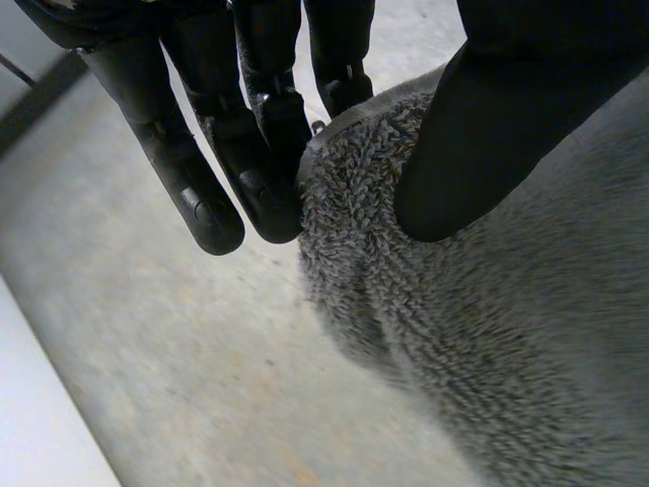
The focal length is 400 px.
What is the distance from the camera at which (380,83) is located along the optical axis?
0.783m

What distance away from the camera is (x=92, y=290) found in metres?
0.822

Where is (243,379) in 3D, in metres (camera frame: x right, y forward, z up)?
(-0.132, 0.645, -0.216)

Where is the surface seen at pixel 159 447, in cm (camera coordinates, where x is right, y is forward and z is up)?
(-27.2, 64.7, -33.0)

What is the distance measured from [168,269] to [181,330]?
13.0cm

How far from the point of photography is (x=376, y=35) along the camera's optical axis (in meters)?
0.832

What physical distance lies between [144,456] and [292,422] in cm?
26.7

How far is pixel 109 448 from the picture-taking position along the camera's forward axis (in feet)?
2.214

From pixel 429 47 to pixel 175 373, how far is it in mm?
775

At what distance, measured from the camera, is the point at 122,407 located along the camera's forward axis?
698 millimetres

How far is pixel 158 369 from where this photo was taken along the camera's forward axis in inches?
27.71

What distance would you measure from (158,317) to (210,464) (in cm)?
27.9

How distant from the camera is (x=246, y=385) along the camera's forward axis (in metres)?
0.640

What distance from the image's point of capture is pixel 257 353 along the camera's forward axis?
65.5cm

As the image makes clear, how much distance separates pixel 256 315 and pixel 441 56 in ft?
1.959

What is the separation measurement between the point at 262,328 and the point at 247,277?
0.325 feet

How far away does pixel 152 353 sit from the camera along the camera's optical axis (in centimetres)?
72.0

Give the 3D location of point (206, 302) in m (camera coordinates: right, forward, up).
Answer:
(-0.216, 0.723, -0.102)
